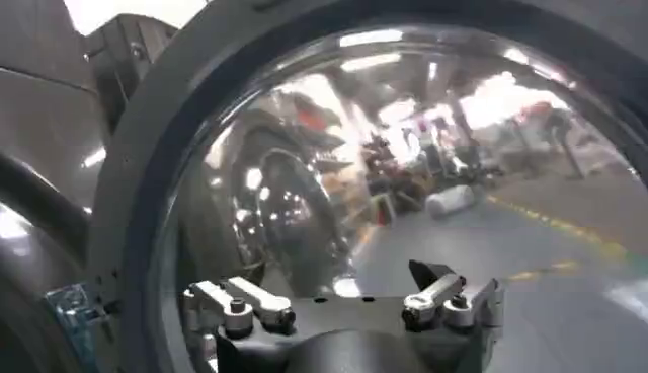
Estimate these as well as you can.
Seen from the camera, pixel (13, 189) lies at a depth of 0.293 m.
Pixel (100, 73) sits 0.515 m from the camera.
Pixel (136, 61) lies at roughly 0.505 m from the camera.
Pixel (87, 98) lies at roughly 0.398 m from the camera.
